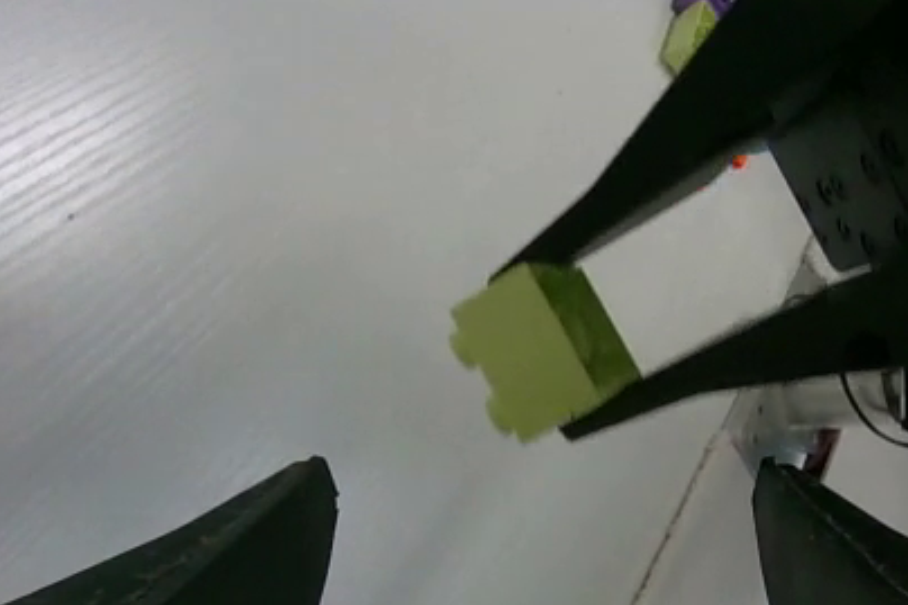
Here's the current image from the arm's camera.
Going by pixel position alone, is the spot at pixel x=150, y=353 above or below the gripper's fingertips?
Above.
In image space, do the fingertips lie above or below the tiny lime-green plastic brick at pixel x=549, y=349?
Below.
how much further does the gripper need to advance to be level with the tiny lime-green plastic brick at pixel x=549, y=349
Approx. 3.5 centimeters.
